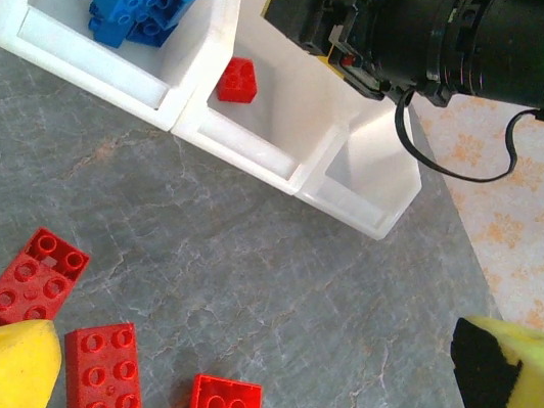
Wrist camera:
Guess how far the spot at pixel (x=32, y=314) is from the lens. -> I'd estimate 0.189 m.
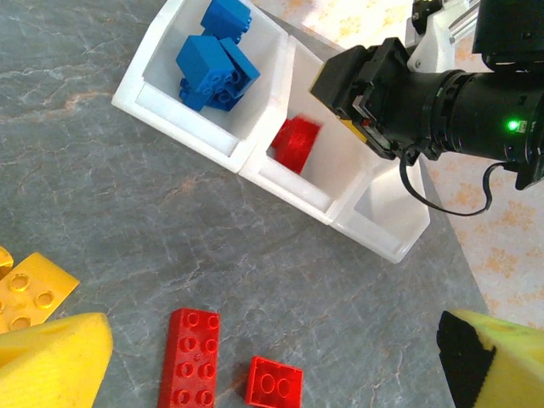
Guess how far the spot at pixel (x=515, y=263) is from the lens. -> I'd estimate 0.609 m.
